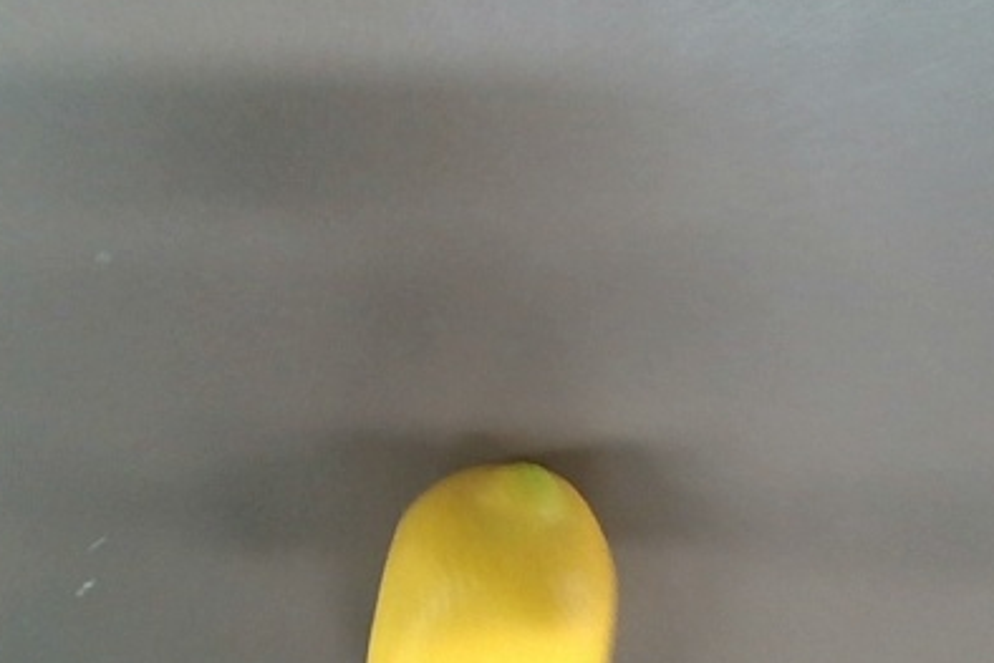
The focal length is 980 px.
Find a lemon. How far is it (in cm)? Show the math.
Position in the image: (493, 631)
Edge pixels: (375, 614), (611, 657)
Size in the image = sqrt((611 - 375)^2 + (657 - 614)^2) = 240 px
Physical size: about 5.7 cm
Distance = focal length * physical size / size in the image = 980 * 5.7 / 240 = 23.3 cm
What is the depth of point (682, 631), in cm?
28.6
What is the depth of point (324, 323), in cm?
26.0
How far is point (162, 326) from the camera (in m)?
0.262
